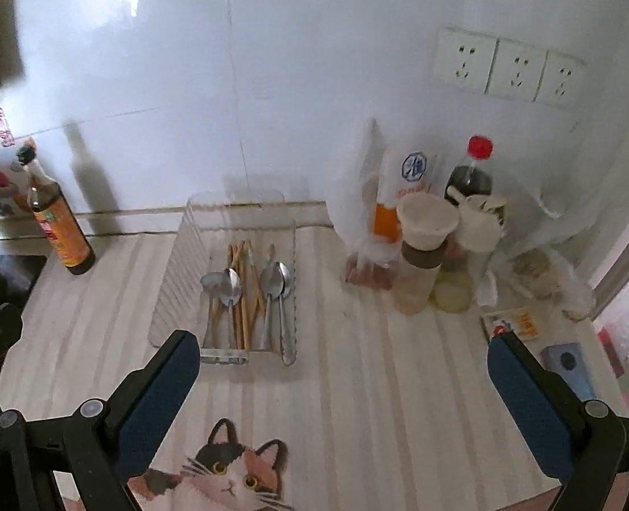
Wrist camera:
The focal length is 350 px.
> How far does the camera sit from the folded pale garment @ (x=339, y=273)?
I can't see the folded pale garment here.
